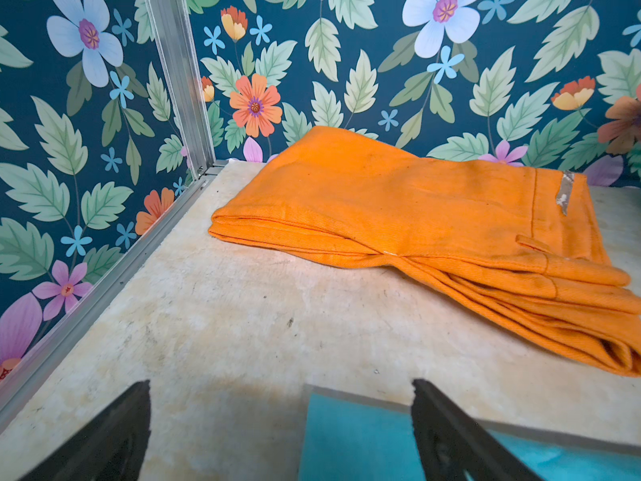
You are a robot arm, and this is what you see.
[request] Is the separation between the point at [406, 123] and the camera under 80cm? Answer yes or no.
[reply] yes
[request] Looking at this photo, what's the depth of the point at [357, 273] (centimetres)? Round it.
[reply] 26
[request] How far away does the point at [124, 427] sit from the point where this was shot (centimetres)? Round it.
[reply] 7
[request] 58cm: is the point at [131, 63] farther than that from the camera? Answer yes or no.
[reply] no
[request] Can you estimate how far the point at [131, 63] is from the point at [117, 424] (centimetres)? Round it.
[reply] 40
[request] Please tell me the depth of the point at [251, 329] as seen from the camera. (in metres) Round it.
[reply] 0.21
